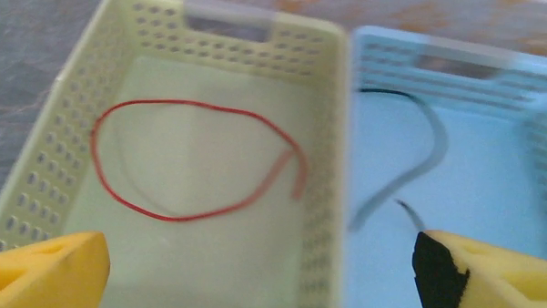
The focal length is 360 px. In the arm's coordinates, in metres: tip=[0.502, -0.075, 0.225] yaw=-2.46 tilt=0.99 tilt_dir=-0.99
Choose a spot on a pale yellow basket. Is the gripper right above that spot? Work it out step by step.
Pale yellow basket: at (254, 271)
Spot straight below the gripper: (220, 299)
Gap right in the image ≈ 0.026 m
Gap up in the image ≈ 0.020 m
Image right, in the arm's axes = (cos(yaw), sin(yaw)) = (cos(-2.46), sin(-2.46)) = (-0.777, -0.630)
Image up, in the arm's axes = (-sin(yaw), cos(yaw)) = (0.630, -0.777)
Move = gap right × image right + gap up × image up = 0.026 × (-0.777, -0.630) + 0.020 × (0.630, -0.777) = (-0.008, -0.032) m
New position = tip + move = (0.502, -0.075) + (-0.008, -0.032) = (0.494, -0.107) m
Length of the move = √((-0.008)² + (-0.032)²) = 0.033 m
Lined up (within 0.02 m)? 0.033 ≥ 0.02, so no
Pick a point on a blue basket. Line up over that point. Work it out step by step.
Blue basket: at (485, 193)
Spot straight below the gripper: (220, 299)
Gap right in the image ≈ 0.242 m
Gap up in the image ≈ 0.088 m
Image right, in the arm's axes = (cos(yaw), sin(yaw)) = (cos(-2.46), sin(-2.46)) = (-0.777, -0.630)
Image up, in the arm's axes = (-sin(yaw), cos(yaw)) = (0.630, -0.777)
Move = gap right × image right + gap up × image up = 0.242 × (-0.777, -0.630) + 0.088 × (0.630, -0.777) = (-0.133, -0.221) m
New position = tip + move = (0.502, -0.075) + (-0.133, -0.221) = (0.369, -0.296) m
Length of the move = √((-0.133)² + (-0.221)²) = 0.258 m
Lined up to begin with (within 0.02 m)? 0.258 ≥ 0.02, so no
